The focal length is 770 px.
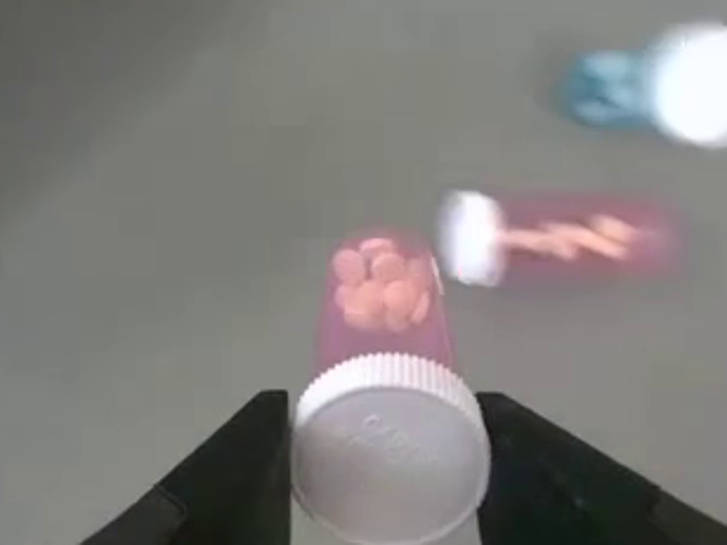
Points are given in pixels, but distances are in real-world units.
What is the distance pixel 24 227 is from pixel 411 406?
17.0 centimetres

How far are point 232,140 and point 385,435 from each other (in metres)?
0.152

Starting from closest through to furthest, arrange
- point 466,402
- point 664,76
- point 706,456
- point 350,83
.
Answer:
1. point 466,402
2. point 664,76
3. point 350,83
4. point 706,456

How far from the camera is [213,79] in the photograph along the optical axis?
0.220 metres

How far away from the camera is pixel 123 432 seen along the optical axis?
241mm

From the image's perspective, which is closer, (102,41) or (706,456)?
(102,41)

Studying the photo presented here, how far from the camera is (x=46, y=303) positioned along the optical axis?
0.227m

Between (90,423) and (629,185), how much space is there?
0.619 ft

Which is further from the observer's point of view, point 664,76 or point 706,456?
point 706,456

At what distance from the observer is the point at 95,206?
22.2 cm

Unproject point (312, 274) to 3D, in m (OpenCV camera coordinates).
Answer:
(-0.016, 0.001, 0.240)

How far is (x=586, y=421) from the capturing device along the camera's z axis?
27.0 centimetres

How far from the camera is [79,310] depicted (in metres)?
0.229

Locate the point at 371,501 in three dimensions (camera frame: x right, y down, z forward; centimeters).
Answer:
(0.1, 2.8, 9.4)

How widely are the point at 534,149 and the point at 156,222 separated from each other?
0.388ft

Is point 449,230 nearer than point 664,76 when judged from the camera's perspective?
No

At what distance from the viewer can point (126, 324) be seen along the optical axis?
23.3 centimetres

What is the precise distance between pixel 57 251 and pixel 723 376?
228 mm

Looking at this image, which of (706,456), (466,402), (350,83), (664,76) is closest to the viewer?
(466,402)

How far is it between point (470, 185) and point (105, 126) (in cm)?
11.2

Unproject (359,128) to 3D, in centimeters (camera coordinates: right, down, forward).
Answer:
(-0.1, -4.3, 23.1)

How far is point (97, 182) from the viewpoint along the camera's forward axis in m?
0.221

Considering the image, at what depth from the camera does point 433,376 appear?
0.093 meters
